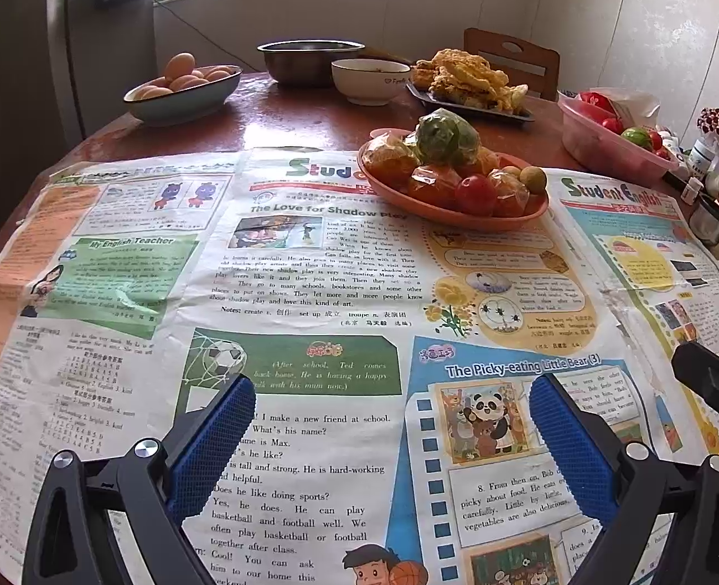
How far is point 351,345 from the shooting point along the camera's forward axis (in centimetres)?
16.6

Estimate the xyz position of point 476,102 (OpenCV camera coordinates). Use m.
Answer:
(0.175, -0.294, 0.445)

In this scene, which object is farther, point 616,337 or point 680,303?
point 680,303

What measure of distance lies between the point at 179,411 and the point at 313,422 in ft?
0.205

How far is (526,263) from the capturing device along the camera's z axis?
21.9 cm

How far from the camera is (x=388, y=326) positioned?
175mm

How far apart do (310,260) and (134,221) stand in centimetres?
15.8

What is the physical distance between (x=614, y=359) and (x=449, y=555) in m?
0.150

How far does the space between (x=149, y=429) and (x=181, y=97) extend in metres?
0.389

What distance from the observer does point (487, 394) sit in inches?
5.90

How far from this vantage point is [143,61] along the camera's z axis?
0.773m

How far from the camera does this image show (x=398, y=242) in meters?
0.222

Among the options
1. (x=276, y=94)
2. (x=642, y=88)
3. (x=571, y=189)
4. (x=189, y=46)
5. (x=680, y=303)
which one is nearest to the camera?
(x=680, y=303)

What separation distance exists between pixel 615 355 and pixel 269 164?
0.997 feet

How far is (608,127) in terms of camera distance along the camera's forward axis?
1.245ft

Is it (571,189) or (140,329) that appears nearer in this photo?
(140,329)

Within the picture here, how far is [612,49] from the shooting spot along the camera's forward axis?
67.1cm

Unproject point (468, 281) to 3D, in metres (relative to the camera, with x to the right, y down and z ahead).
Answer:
(0.066, -0.007, 0.201)

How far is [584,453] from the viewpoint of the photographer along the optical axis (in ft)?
0.215

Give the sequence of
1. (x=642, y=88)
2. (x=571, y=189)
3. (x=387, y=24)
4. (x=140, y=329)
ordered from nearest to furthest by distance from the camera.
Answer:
(x=140, y=329) < (x=571, y=189) < (x=642, y=88) < (x=387, y=24)

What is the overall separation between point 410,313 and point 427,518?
106 millimetres

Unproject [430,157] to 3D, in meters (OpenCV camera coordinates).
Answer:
(0.049, -0.095, 0.223)

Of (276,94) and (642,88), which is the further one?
(642,88)
